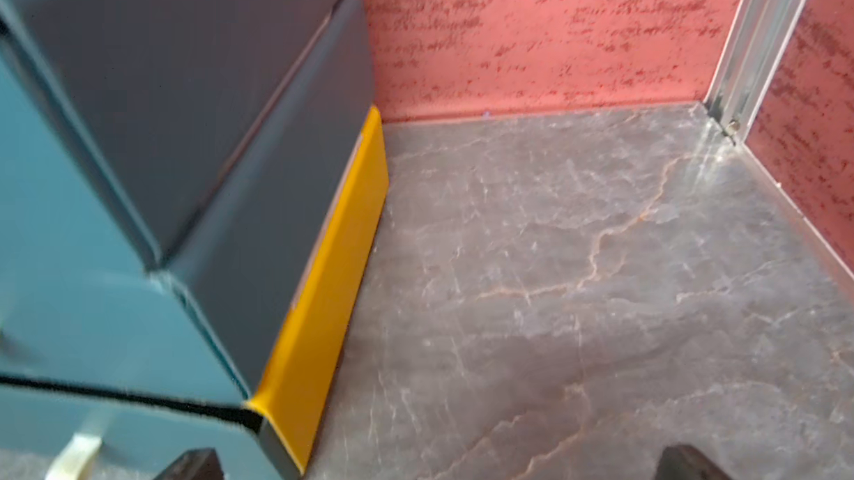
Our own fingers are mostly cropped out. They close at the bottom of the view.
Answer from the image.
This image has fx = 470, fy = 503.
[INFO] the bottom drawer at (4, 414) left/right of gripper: left
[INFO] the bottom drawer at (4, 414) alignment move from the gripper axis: 20 cm to the left / 9 cm down
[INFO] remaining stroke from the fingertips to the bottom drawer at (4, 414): 9 cm
